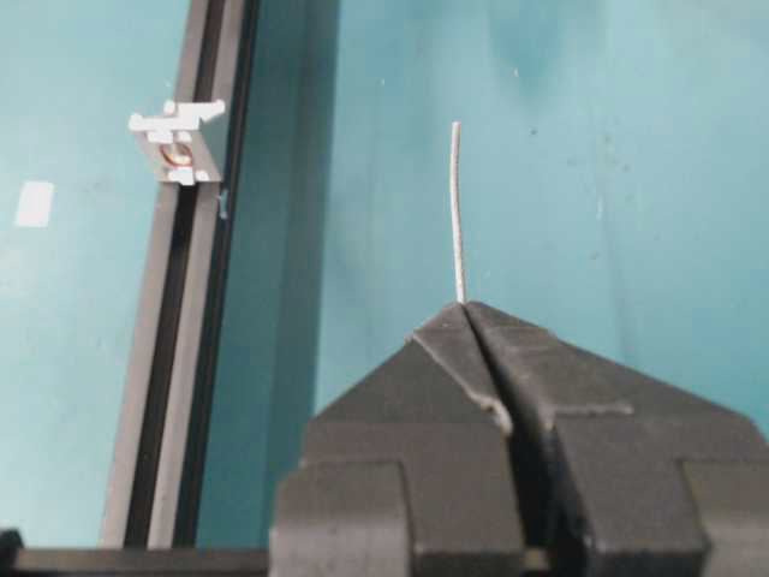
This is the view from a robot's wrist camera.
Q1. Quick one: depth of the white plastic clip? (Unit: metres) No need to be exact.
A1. 0.22

